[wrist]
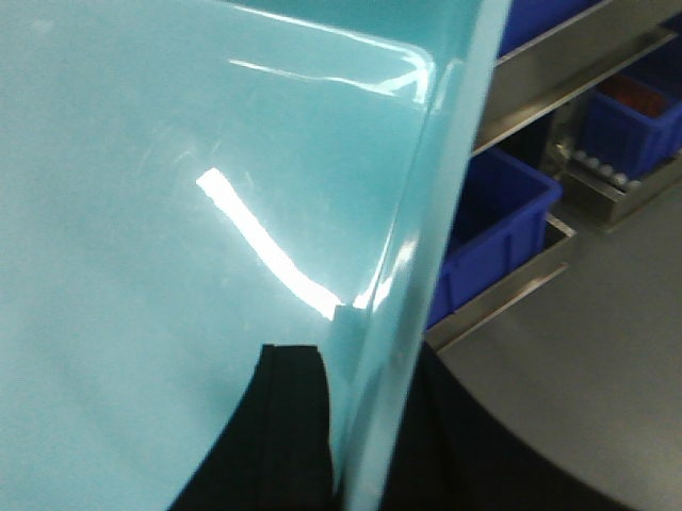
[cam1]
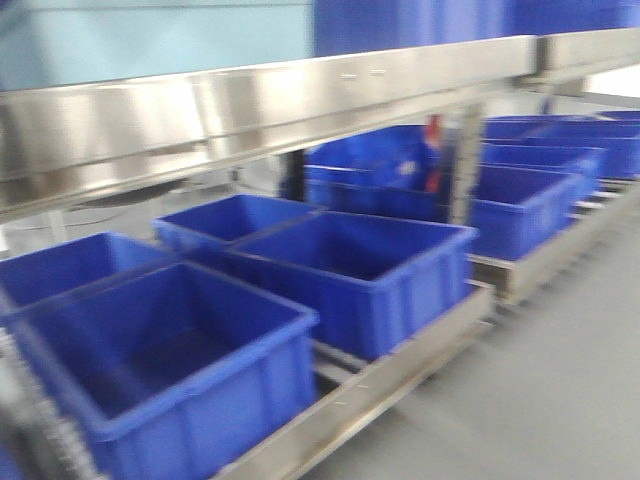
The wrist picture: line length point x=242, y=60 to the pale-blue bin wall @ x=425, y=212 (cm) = 10.0
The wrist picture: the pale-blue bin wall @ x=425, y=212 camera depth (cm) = 10.4
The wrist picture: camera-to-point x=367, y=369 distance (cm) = 11.3
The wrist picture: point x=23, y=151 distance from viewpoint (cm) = 16.7
